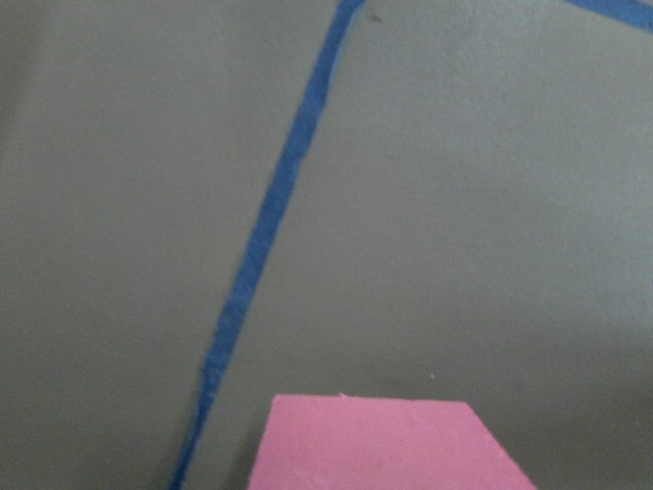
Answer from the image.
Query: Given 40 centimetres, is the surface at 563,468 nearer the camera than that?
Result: yes
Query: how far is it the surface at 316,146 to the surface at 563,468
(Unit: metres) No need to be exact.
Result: ~0.16 metres
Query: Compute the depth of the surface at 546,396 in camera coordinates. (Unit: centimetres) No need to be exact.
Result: Depth: 18 centimetres.
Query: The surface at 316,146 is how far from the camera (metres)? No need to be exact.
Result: Roughly 0.19 metres.
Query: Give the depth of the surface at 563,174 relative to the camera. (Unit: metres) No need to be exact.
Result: I'd say 0.19 metres.
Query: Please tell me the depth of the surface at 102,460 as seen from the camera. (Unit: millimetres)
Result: About 189 millimetres from the camera.
